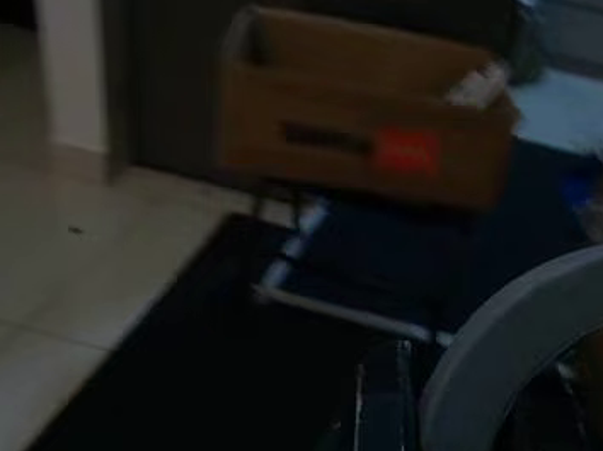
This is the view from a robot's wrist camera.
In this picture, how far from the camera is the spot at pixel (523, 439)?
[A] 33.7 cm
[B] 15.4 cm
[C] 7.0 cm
C
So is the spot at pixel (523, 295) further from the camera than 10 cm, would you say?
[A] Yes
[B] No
B
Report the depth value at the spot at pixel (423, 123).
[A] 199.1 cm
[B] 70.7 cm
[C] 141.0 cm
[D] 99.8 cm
D
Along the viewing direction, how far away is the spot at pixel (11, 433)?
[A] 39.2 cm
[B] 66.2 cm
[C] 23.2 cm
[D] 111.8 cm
D
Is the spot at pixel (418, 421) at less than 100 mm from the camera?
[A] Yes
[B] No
A
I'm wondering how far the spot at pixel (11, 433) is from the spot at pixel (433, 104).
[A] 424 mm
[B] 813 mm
B
